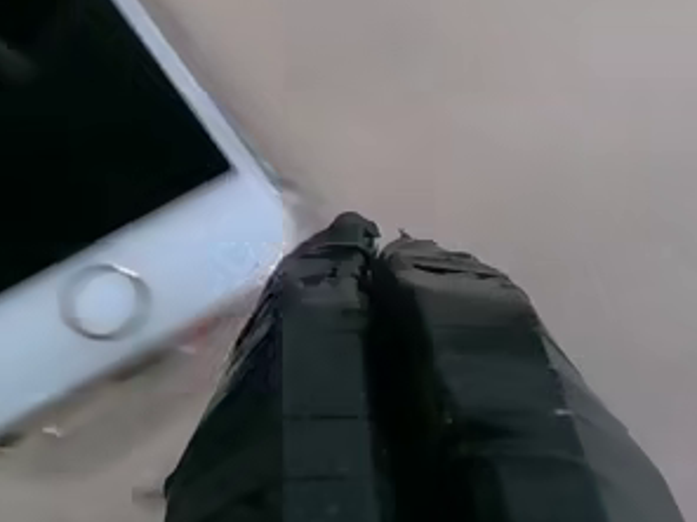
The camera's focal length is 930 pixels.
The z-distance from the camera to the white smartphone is 14.1 centimeters.
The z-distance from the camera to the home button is 13.5 centimeters.
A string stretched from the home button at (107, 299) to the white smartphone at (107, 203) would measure 1.5 centimeters.
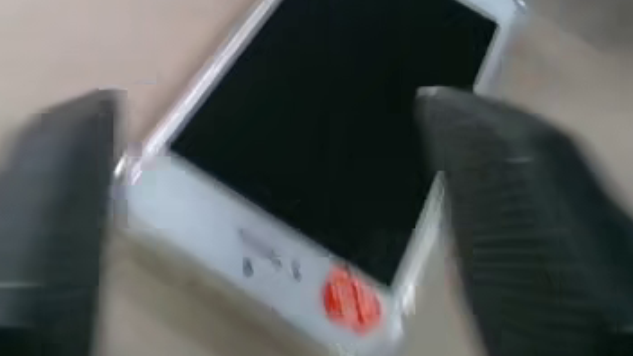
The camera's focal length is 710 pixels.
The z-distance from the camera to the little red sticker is 12.3 centimeters.
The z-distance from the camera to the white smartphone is 13.6 centimeters.
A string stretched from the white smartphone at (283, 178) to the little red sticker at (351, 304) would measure 2.6 centimeters.
